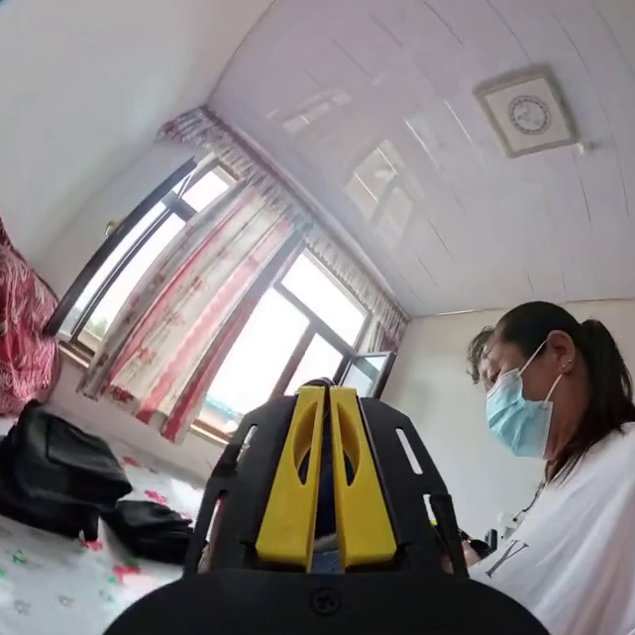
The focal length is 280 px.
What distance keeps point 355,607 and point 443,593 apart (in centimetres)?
1.9

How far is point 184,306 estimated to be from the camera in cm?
192.1

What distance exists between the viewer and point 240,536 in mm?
52

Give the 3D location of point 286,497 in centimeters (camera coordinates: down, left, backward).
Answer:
(4.8, 0.9, -6.4)

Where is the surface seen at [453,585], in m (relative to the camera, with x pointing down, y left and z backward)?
(0.053, -0.028, -0.034)

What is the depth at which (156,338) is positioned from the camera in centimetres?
176.3

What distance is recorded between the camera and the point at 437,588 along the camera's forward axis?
0.113 ft

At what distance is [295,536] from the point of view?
0.177 feet

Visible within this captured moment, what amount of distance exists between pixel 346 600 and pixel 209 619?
28mm

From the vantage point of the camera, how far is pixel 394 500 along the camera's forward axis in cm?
6.2

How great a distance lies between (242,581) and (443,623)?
0.042 meters

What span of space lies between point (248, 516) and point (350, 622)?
0.037 m

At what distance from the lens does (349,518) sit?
58 millimetres

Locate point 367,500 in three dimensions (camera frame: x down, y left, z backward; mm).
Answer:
(49, -13, -63)

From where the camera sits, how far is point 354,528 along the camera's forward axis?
0.056 meters

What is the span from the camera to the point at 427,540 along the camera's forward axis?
0.164 ft

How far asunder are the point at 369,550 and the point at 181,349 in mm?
2061

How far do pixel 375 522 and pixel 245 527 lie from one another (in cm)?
3.4
